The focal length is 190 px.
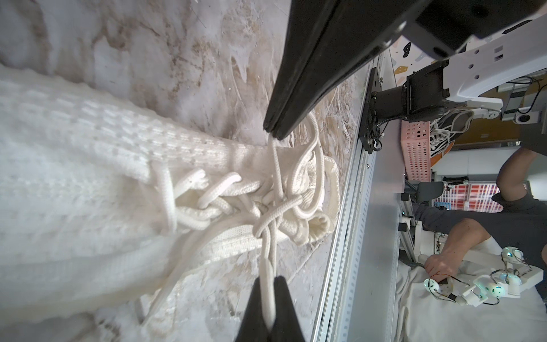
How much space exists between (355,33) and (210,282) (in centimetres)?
16.0

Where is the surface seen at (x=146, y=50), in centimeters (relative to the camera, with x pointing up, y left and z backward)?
(7.0, 7.3, -11.3)

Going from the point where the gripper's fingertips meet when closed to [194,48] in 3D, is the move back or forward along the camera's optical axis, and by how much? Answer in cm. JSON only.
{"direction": "forward", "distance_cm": 4.0}

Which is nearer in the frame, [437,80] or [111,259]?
[111,259]

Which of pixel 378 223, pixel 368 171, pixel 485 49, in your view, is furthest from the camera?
pixel 378 223

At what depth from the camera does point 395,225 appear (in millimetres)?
669

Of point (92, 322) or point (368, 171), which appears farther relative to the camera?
point (368, 171)

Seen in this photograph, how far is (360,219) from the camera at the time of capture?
1.286ft

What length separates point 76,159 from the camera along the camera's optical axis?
61 mm

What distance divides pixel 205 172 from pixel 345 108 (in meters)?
0.322

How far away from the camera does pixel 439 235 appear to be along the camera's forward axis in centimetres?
86.2

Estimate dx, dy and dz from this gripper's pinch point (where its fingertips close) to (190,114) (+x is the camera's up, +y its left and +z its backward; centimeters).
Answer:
(9.1, 5.5, -3.7)

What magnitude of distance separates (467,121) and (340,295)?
79.8cm

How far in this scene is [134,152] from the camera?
2.73 inches

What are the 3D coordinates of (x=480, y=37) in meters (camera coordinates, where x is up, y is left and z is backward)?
(0.055, -0.088, -0.080)

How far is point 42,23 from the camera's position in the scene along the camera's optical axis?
0.084m

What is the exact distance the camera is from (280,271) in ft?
0.669

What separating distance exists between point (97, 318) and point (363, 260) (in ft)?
1.422

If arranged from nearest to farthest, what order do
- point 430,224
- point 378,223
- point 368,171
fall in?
point 368,171 → point 378,223 → point 430,224

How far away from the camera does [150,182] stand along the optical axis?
0.228 ft

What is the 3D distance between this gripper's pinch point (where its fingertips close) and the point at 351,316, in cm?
35.6

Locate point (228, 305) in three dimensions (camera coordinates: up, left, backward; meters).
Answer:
(-0.096, 0.034, -0.155)

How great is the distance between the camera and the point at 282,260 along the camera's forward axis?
0.674 ft

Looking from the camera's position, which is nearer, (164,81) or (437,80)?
(164,81)

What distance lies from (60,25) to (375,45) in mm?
135

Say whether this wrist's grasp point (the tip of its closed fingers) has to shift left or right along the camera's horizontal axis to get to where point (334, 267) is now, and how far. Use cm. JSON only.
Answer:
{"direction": "right", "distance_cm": 10.2}

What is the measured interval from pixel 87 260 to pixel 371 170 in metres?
0.495
